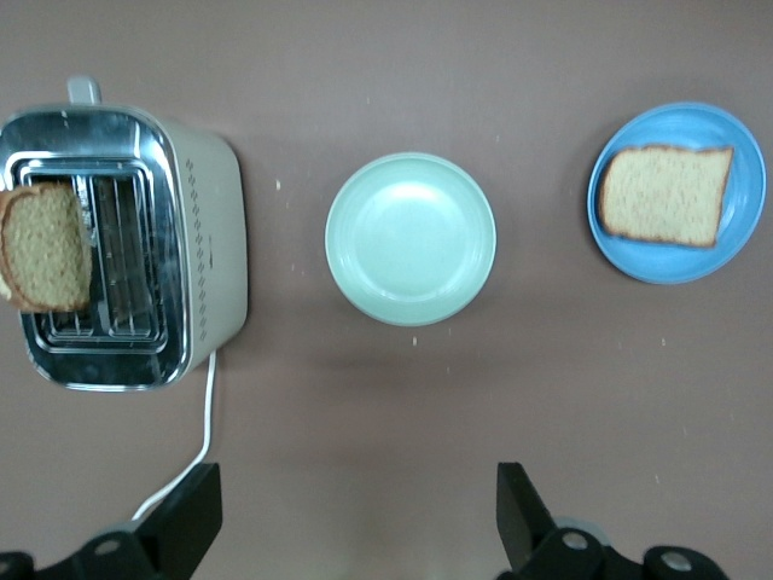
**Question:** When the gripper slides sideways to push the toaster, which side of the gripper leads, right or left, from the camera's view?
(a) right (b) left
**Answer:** b

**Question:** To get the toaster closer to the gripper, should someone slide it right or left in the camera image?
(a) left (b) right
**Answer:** b

